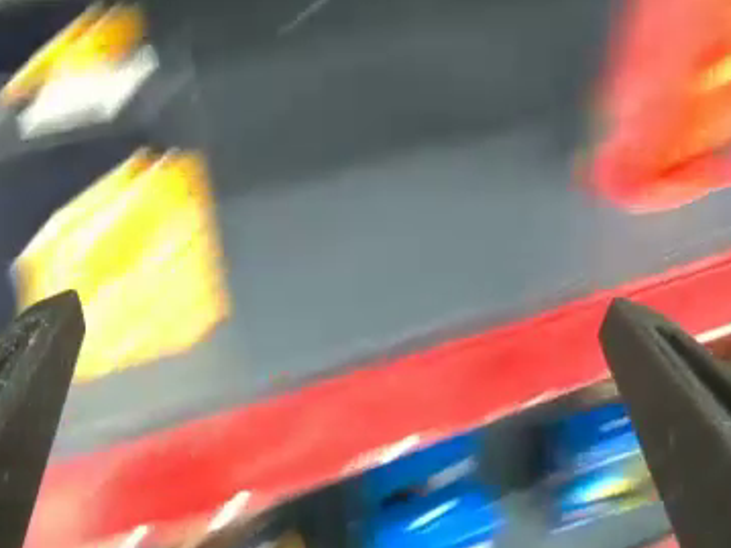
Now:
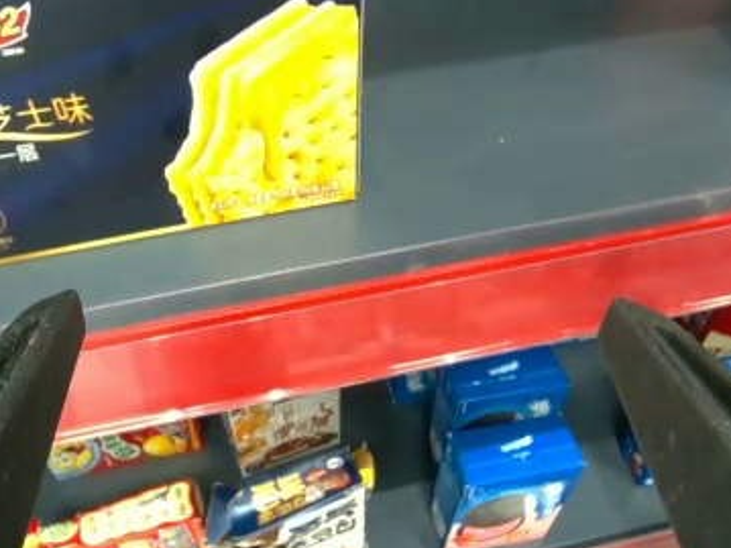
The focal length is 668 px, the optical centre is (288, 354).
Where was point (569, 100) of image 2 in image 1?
[408, 211]
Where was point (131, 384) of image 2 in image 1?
hidden
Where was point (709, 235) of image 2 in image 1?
[543, 331]
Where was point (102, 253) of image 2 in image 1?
out of view
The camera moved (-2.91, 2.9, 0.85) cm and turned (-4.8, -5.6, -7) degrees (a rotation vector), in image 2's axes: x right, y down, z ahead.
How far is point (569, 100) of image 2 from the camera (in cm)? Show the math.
In image 1: (408, 211)
Lens distortion: small
Without the rotation = (408, 211) rotated by (4.8, 5.6, 7) degrees = (501, 168)
Parallax in x = 501 - 569 = -68 px
Pixels from centre = 501 - 288 = 213 px
Depth = (focal length * move right - pixels from centre * move ahead) / parallax = (668 * (-2.91) - 213 * 0.85) / (-68) = (-1943.88 - 181.05) / (-68) = -2124.93 / (-68) = 31.2 cm
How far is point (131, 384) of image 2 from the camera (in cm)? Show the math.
In image 1: hidden, so can't triangulate
Estimated depth ~ 24.6 cm
